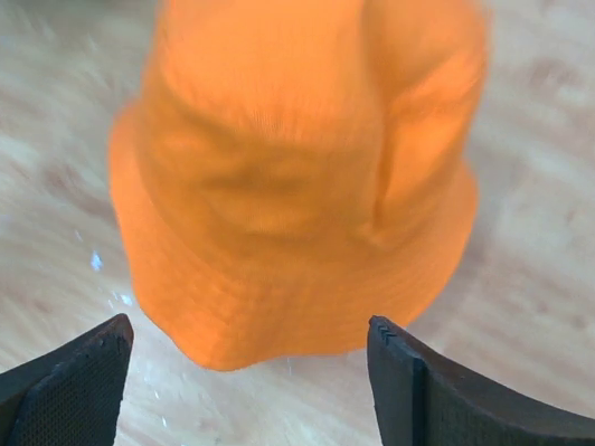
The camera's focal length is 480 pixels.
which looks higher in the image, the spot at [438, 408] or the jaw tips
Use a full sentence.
The jaw tips are higher in the image.

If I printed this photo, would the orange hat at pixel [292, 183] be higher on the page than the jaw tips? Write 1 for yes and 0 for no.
1.

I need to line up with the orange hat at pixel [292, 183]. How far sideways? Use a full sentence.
Centering the tool tip on the orange hat at pixel [292, 183] calls for a sideways translation of 0.014 meters right.

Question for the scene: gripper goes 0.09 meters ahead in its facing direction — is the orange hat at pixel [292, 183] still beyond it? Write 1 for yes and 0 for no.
0

